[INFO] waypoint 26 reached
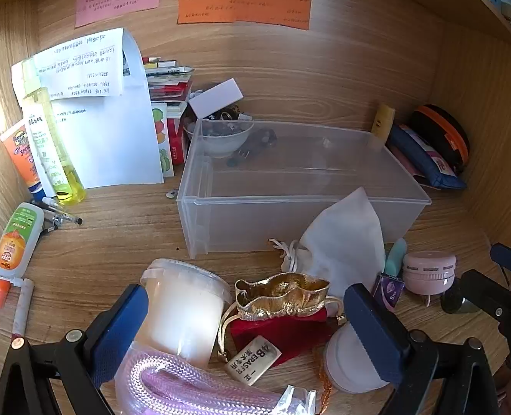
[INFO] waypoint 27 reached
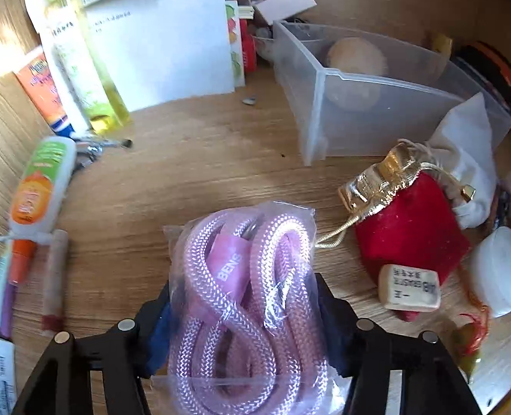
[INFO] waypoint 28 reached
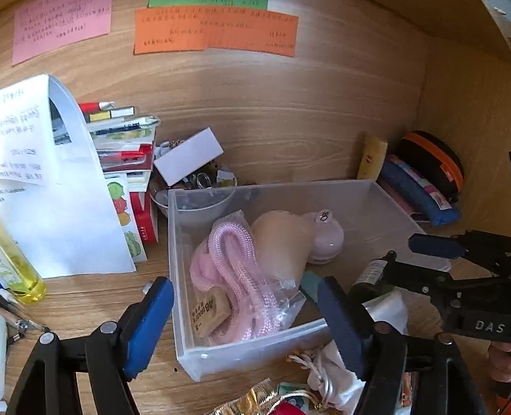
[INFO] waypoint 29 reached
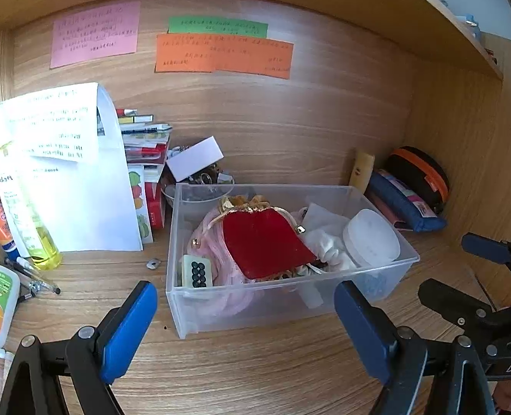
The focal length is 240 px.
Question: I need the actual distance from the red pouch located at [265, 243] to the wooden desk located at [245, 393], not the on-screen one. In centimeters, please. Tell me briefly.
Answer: Roughly 13.3 cm.

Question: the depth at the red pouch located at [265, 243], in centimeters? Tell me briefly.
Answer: 19.4 cm.

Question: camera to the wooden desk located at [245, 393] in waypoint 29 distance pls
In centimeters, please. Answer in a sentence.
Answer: The wooden desk located at [245, 393] in waypoint 29 sits about 15.2 cm away.

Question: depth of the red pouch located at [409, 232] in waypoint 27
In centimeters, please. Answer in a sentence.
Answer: I'd say 11.9 cm.

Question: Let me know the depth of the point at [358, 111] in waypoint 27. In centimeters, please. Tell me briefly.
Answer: Maybe 13.7 cm.

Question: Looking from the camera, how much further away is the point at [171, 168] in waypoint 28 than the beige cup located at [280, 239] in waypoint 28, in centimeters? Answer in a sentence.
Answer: The point at [171, 168] in waypoint 28 is farther by 3.7 cm.

